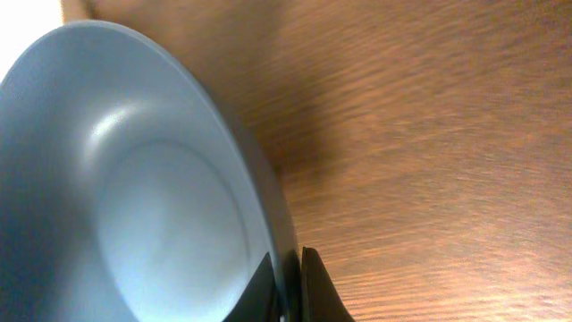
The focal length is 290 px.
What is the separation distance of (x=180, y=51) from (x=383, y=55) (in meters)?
0.146

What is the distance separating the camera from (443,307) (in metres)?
0.146

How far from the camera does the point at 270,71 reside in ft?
0.618

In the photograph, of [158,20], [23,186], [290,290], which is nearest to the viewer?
[290,290]

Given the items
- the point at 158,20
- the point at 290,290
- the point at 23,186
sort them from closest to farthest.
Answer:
1. the point at 290,290
2. the point at 23,186
3. the point at 158,20

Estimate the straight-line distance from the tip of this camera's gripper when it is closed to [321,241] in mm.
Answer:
80

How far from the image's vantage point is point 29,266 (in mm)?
154

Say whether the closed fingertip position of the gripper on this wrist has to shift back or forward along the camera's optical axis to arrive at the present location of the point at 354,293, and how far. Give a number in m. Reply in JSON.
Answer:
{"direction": "forward", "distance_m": 0.067}

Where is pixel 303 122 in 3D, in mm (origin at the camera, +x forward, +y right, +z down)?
(178, 12, -23)

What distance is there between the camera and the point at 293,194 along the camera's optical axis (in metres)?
0.178

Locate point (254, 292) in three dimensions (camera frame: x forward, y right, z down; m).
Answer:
(0.069, -0.007, 0.031)

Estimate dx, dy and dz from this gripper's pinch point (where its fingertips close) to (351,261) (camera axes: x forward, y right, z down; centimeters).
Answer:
(6.9, 3.9, 2.3)

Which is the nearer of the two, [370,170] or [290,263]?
[290,263]

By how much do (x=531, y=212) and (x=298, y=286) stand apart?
0.130 metres

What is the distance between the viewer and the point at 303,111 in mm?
178

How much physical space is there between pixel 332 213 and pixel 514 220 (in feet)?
0.287

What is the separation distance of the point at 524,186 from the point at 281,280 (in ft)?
0.434

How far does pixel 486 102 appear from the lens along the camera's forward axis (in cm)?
14.3

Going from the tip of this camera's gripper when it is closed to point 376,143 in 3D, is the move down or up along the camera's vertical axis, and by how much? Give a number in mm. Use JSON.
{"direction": "up", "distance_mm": 44}

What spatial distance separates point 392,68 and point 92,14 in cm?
26.2

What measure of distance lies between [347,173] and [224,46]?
122 mm

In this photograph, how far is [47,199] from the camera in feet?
0.509

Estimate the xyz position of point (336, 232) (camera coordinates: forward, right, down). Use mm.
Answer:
(168, 31, 42)

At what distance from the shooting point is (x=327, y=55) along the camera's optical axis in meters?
0.175

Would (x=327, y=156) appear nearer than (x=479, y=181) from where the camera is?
No

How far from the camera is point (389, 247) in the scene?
15.7cm

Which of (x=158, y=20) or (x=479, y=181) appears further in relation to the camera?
(x=158, y=20)
